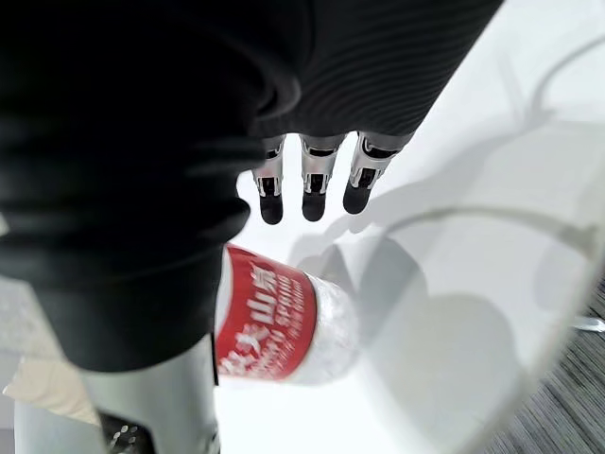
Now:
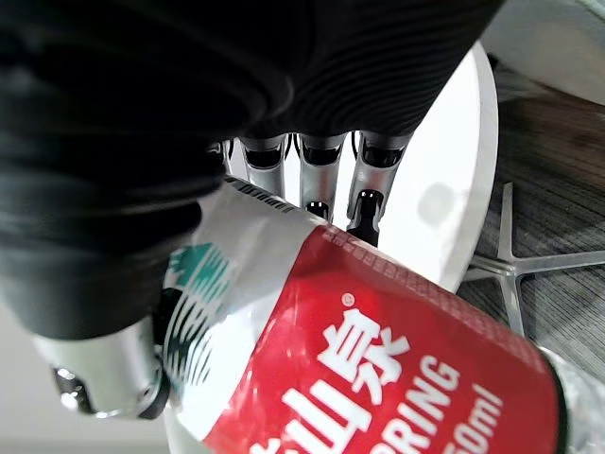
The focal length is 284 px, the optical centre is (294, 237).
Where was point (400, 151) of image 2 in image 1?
on the gripper
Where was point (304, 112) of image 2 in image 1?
on the gripper
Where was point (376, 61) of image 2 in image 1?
on the gripper
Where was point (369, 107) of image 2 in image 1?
on the gripper
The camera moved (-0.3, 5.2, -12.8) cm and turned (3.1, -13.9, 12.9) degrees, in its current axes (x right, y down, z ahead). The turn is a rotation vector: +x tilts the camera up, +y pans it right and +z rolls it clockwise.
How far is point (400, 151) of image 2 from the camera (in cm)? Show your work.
Match in image 1: it moves with the camera, so can't triangulate
Depth ≈ 11.6 cm
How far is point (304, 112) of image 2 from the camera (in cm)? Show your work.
Match in image 1: it moves with the camera, so can't triangulate
Depth ≈ 7.0 cm
